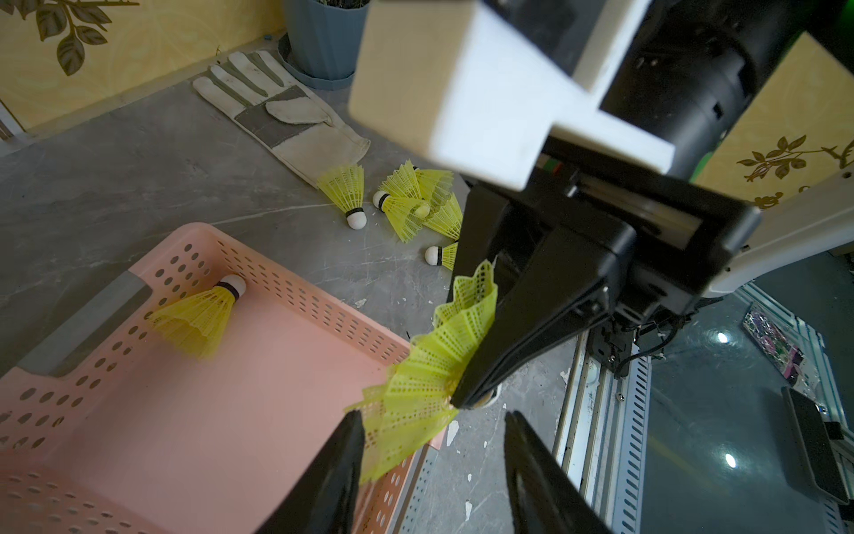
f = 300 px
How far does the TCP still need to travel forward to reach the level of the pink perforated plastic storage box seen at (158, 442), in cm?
10.5 cm.
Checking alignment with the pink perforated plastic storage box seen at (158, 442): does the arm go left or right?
Left.
